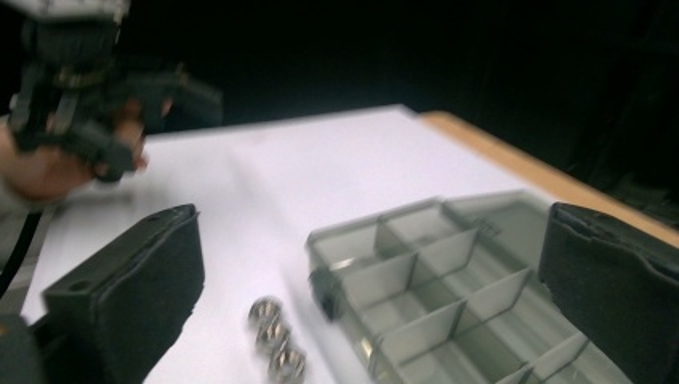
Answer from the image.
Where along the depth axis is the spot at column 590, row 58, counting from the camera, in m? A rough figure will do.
1.25 meters.
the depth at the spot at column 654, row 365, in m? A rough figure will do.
0.06 meters, roughly.
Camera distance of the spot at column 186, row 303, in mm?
78 millimeters or so.
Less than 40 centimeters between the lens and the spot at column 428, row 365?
Yep.
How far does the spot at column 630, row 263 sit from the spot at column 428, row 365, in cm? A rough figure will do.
Looks like 19 centimeters.
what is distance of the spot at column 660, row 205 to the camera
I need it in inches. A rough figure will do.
57 inches from the camera.
